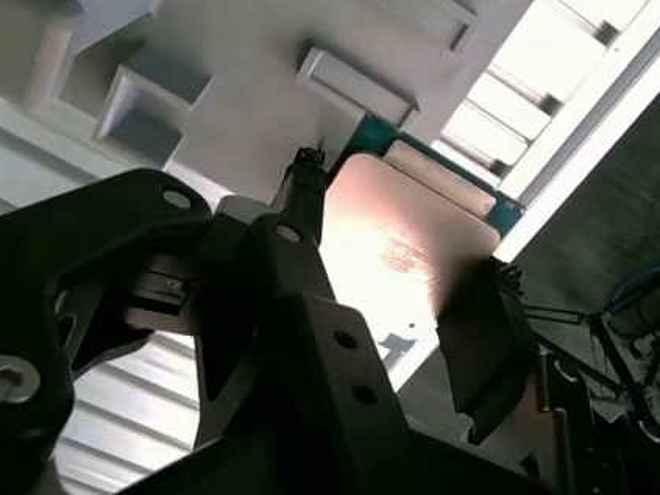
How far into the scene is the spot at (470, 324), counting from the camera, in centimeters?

About 14.2 centimeters from the camera.

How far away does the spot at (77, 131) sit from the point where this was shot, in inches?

The depth is 12.7 inches.

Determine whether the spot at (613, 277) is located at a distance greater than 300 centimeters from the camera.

no

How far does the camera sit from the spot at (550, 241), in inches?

It's roughly 51.3 inches from the lens.

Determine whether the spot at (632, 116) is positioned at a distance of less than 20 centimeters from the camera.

no

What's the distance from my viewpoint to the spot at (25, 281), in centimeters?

It's 7.7 centimeters away.

